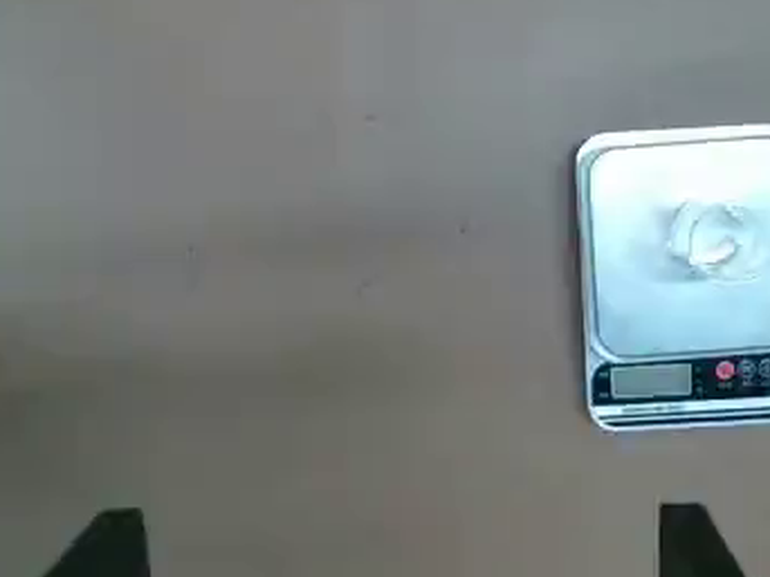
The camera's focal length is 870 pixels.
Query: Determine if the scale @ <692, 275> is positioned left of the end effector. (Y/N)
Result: N
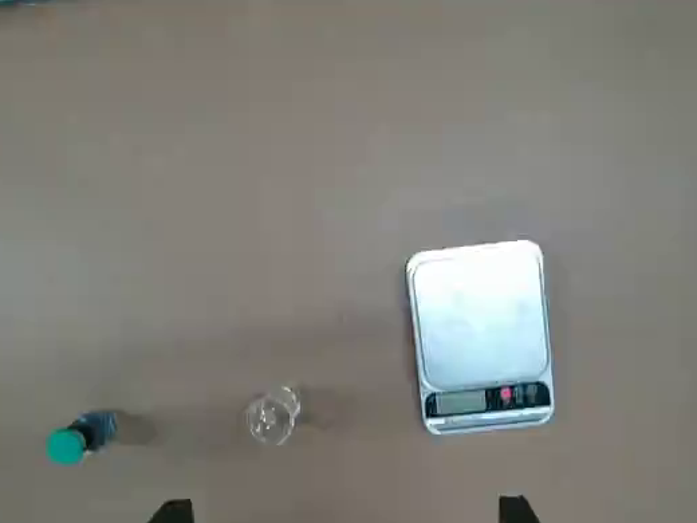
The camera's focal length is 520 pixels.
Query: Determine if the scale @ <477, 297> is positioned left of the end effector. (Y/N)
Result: N
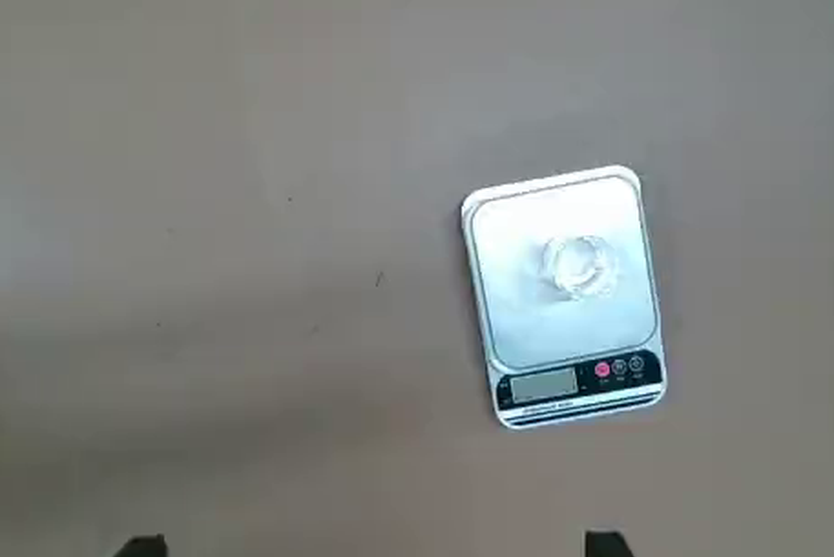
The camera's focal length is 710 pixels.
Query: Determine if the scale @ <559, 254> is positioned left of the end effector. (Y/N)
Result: N
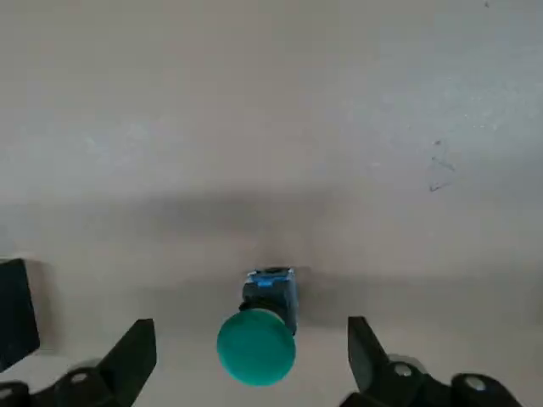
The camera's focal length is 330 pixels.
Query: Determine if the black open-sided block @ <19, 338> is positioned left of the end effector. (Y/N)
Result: Y
